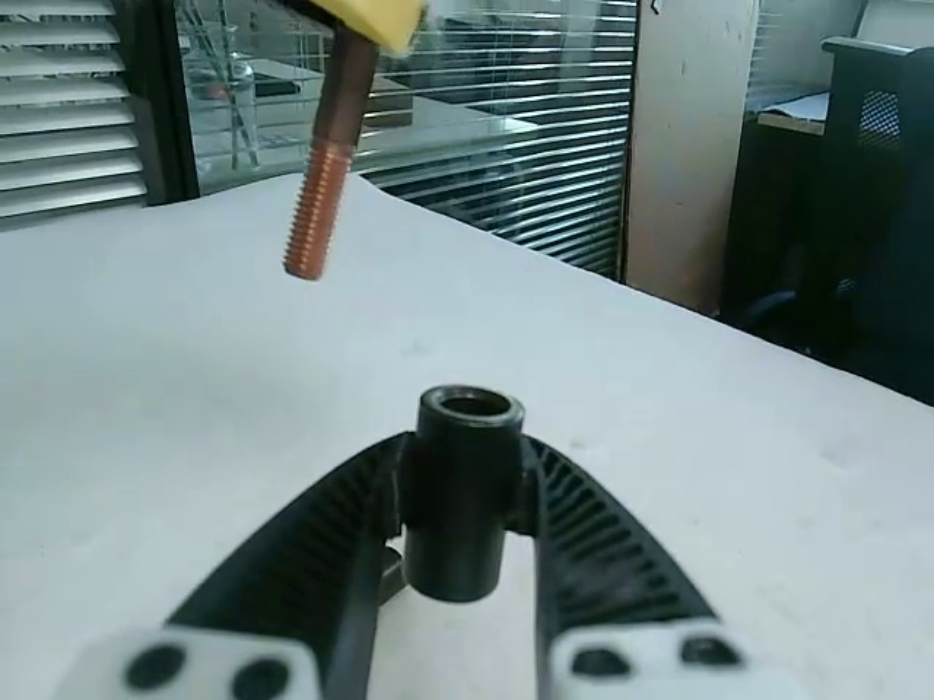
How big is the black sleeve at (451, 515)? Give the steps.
Actual size ≈ 4.2 cm
Edge pixels: (430, 596), (484, 389)
Size in the image = √((484 - 430)² + (596 - 389)²) = 214 px
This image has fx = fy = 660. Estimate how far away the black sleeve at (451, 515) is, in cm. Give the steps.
Depth = focal length · actual size / size in the image = 660 · 4.2 / 214 = 13.0 cm
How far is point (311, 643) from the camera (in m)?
0.081
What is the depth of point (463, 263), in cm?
56.9
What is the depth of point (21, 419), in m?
0.341
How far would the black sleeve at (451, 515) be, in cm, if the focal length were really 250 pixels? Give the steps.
Depth = focal length · actual size / size in the image = 250 · 4.2 / 214 = 4.9 cm
